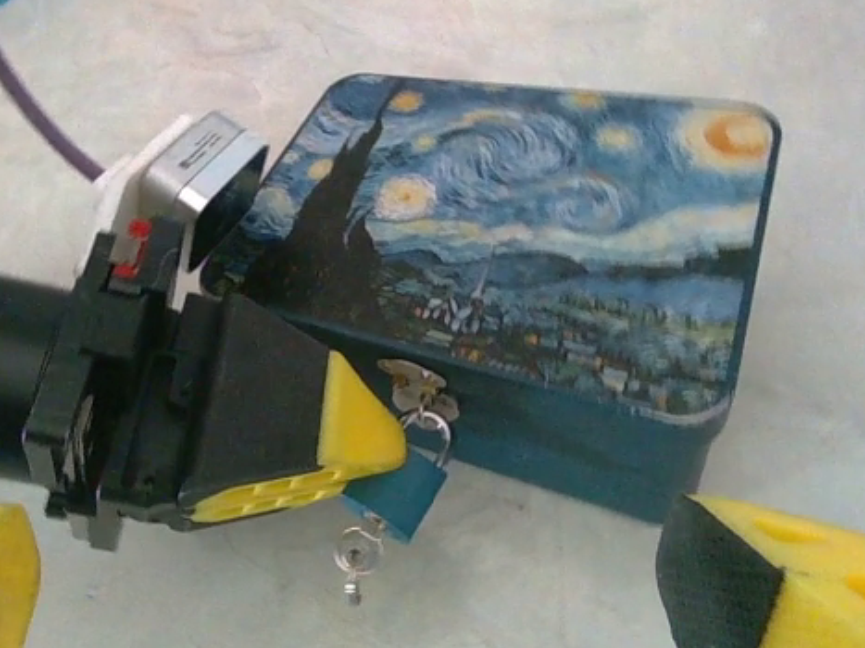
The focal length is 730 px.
How much more must the gripper move forward for its fingers to be level with the dark-blue starry-night tin box near (x=565, y=243)? No need to be exact. 14 centimeters
Relative to my gripper, is the dark-blue starry-night tin box near (x=565, y=243) on the left or the right? right
Does the TCP fall short of the small blue padlock near (x=423, y=482) after 6 centimeters along its heading? Write 1 for yes and 0 for no. 1
